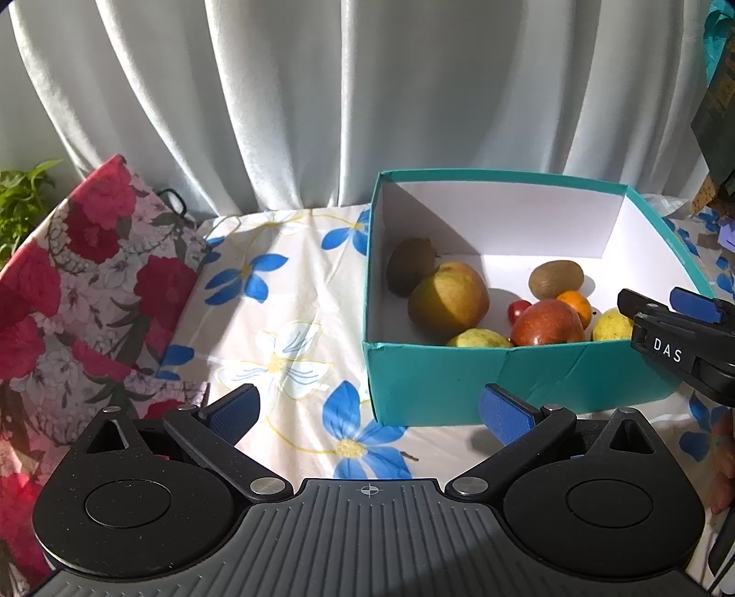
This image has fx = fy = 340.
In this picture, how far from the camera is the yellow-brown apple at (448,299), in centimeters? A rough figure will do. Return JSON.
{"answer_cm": 26}
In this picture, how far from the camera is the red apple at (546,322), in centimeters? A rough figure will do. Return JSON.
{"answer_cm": 23}
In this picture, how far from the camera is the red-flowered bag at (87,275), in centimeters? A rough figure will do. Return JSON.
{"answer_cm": 26}
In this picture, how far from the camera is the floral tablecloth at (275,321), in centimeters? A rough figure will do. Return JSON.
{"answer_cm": 34}
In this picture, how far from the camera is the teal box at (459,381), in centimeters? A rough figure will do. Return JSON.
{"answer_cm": 19}
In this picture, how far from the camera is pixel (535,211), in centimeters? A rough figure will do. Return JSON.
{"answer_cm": 33}
